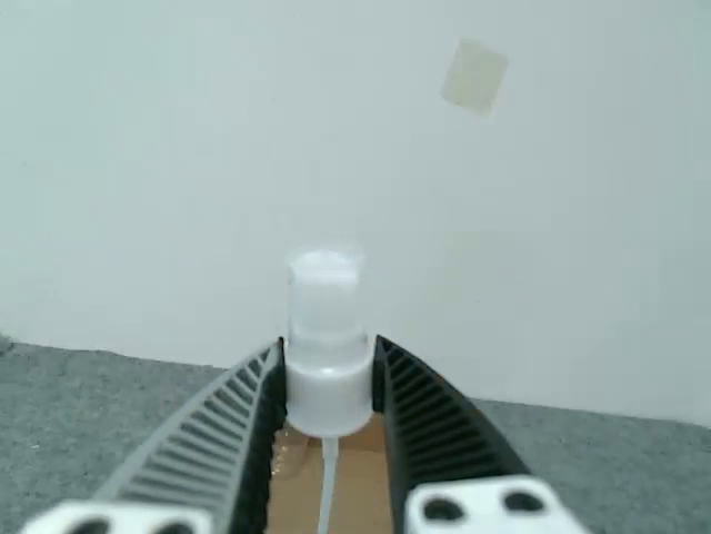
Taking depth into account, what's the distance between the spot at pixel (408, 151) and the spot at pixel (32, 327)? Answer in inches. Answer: 17 inches
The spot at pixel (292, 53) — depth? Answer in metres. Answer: 0.46 metres
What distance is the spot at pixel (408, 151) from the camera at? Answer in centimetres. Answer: 52 centimetres
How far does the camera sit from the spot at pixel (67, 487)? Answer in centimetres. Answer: 37 centimetres
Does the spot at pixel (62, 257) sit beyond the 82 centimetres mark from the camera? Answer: no
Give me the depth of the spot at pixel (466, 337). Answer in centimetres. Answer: 62 centimetres
